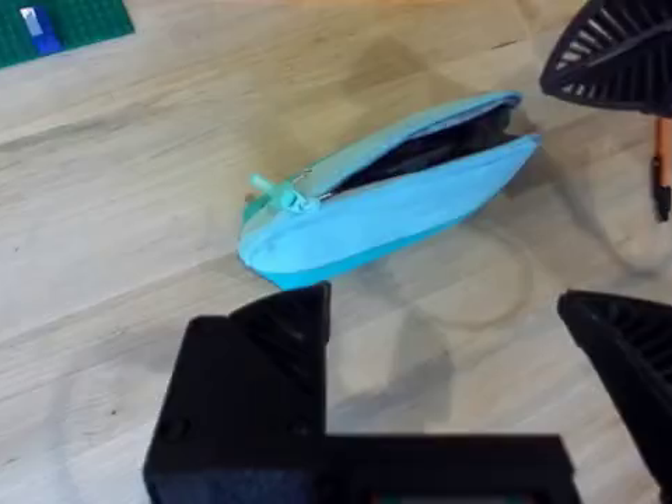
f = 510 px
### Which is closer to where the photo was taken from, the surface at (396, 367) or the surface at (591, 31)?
It's the surface at (591, 31).

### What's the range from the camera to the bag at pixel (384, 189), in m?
Roughly 0.321 metres.

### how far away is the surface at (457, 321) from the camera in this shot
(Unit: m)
0.413 metres from the camera.

